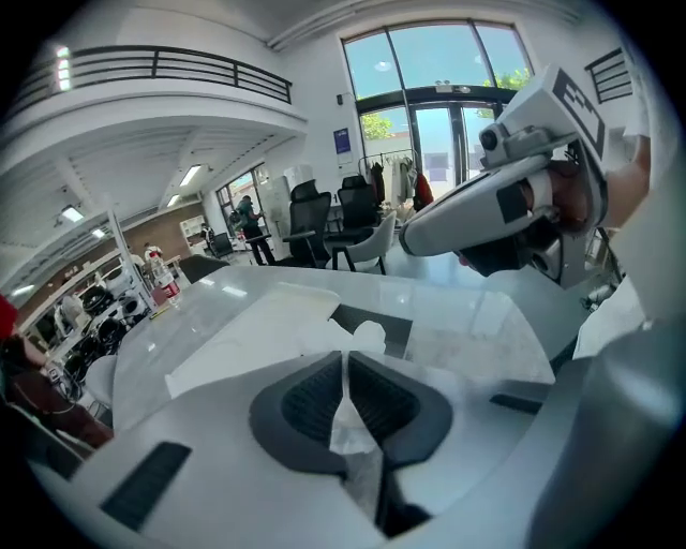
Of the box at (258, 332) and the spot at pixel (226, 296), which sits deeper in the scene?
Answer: spot at pixel (226, 296)
